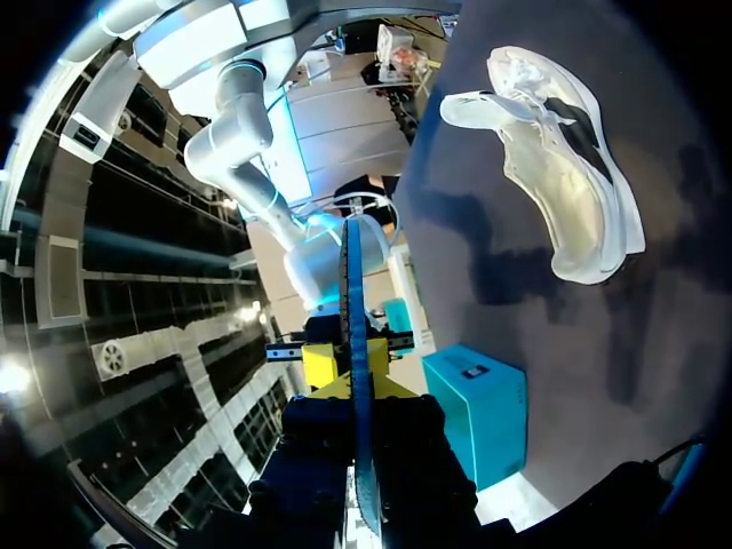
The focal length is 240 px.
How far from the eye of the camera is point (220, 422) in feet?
12.838

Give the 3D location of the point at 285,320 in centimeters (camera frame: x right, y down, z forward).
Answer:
(-78.5, 40.3, 231.0)

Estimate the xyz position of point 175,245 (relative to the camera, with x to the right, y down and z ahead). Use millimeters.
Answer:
(-4029, -753, 3988)

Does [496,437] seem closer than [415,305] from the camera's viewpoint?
Yes

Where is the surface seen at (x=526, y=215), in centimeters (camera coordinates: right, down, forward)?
(25.2, -10.1, 30.4)

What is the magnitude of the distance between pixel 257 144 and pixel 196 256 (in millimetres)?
5572

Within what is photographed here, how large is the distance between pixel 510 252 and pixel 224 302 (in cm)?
639.2

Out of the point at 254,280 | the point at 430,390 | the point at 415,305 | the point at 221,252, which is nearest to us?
the point at 430,390

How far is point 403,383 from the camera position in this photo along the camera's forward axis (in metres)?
2.535

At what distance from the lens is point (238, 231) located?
6.204 metres

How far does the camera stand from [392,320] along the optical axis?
5.788 ft

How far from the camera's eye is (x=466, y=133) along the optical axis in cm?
37.9

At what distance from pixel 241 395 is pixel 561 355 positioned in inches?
251.92

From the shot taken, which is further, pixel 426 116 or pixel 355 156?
pixel 355 156

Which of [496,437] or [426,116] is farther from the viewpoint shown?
[426,116]

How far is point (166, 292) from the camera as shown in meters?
3.650

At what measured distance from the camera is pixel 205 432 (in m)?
3.391

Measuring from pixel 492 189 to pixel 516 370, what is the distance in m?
0.364

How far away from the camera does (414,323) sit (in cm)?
175.6

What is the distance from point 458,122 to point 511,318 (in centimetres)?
38.8

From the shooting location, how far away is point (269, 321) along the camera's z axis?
262.33 inches

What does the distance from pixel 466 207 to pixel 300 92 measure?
2867 millimetres

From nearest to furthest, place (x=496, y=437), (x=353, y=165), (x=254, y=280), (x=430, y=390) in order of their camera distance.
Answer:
(x=496, y=437) < (x=430, y=390) < (x=353, y=165) < (x=254, y=280)
